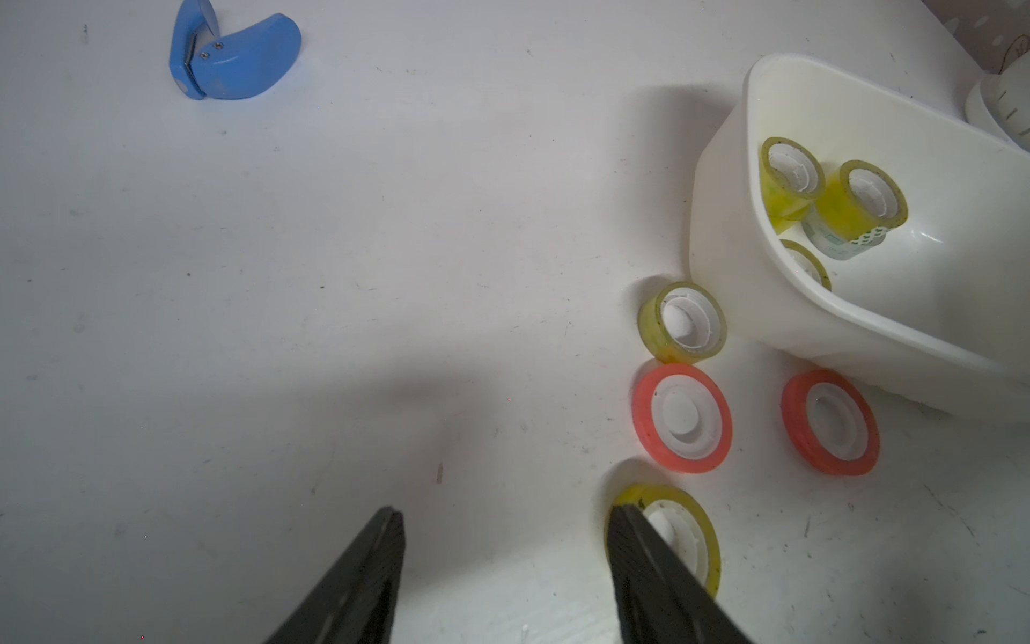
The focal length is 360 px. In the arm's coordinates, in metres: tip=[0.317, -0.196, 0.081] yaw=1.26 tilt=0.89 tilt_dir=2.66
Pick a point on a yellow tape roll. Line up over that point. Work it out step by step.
Yellow tape roll: at (677, 517)
Going straight down, the gripper lands at: (476, 503)
Offset right in the image ≈ 0.089 m
Offset up in the image ≈ -0.005 m
Image right, in the arm's axes = (cos(yaw), sin(yaw)) = (cos(1.26), sin(1.26)) = (0.306, 0.952)
Image up, in the arm's axes = (-sin(yaw), cos(yaw)) = (-0.952, 0.306)
Move = offset right · image right + offset up · image up = 0.089 · (0.306, 0.952) + (-0.005) · (-0.952, 0.306) = (0.032, 0.083) m
Target = tip + move = (0.317, -0.196) + (0.032, 0.083) = (0.349, -0.113) m
Distance to move = √(0.032² + 0.083²) = 0.089 m
Already lined up (within 0.02 m)? 0.089 ≥ 0.02, so no
